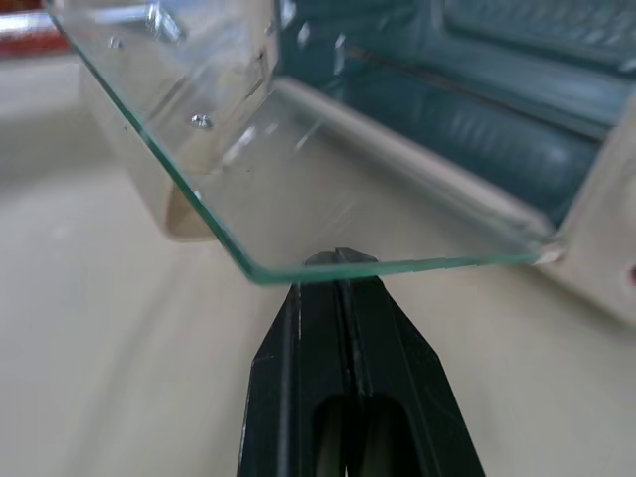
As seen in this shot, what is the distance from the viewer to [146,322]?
8.18 inches

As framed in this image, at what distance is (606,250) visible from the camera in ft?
0.497

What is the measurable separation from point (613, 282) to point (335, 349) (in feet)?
0.484

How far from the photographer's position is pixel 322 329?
67 millimetres

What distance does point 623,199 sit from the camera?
141mm

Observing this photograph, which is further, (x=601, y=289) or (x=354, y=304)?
(x=601, y=289)

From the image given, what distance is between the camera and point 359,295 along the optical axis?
0.242 ft

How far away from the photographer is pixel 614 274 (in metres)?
0.153

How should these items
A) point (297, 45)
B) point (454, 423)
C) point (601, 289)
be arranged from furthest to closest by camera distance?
point (297, 45), point (601, 289), point (454, 423)

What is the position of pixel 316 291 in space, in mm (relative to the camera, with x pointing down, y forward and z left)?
(10, 75, -1)

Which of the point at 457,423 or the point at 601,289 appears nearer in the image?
the point at 457,423

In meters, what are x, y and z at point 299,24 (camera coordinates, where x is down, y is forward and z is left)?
(-0.164, 0.298, 0.010)

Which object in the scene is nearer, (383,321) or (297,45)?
(383,321)

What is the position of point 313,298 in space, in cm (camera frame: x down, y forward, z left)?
(1.1, 7.3, 0.0)

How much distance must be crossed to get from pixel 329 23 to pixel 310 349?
0.313 m

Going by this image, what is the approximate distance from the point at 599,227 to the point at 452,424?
5.33 inches

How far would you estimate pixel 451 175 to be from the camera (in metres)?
0.188

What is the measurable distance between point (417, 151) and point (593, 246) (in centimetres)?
8.9

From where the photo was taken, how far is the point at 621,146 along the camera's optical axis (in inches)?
5.38

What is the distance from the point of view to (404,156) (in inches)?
7.98

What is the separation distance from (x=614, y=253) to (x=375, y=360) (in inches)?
5.46

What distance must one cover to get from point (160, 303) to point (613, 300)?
0.214 m

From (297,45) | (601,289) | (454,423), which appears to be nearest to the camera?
(454,423)
